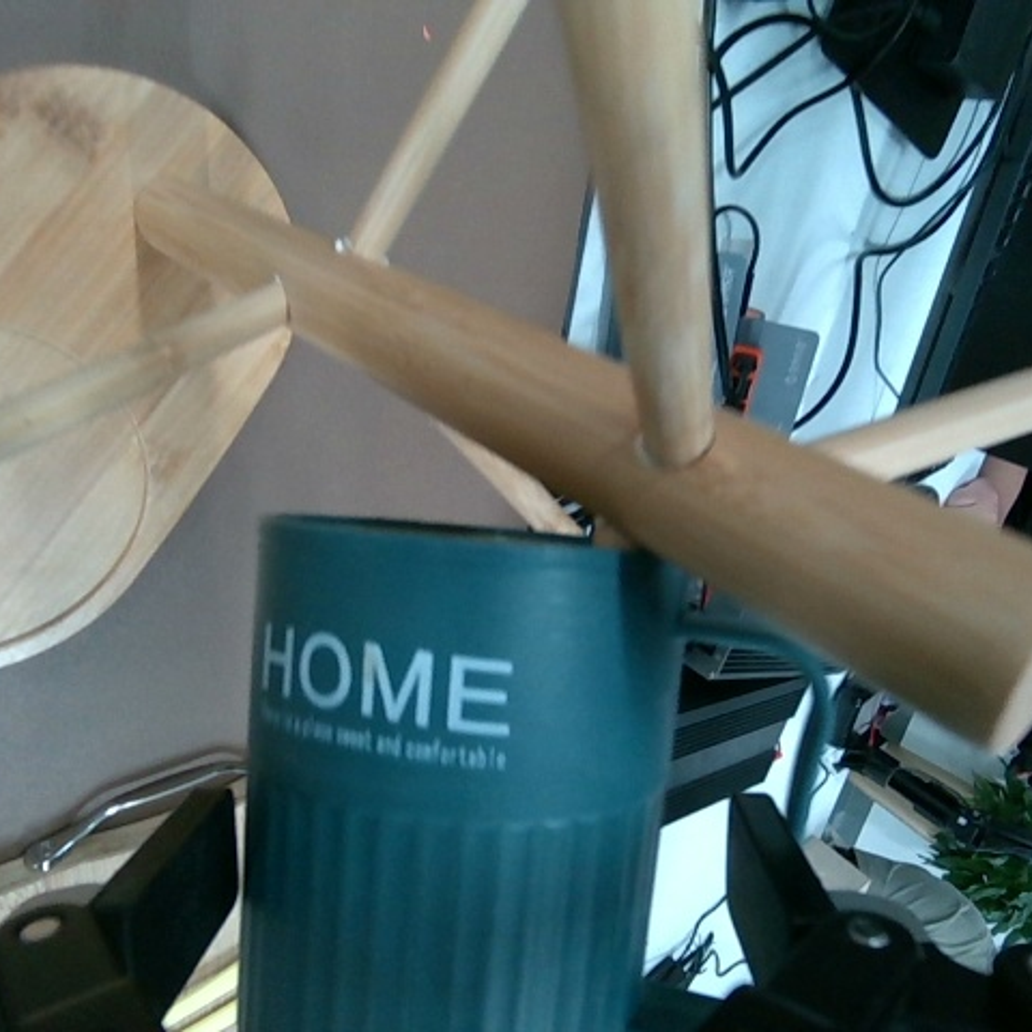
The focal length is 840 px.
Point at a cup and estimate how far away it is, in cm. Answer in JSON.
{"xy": [463, 697], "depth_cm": 12.0}
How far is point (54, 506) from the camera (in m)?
0.291
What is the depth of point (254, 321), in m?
0.191
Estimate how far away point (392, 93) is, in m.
0.317
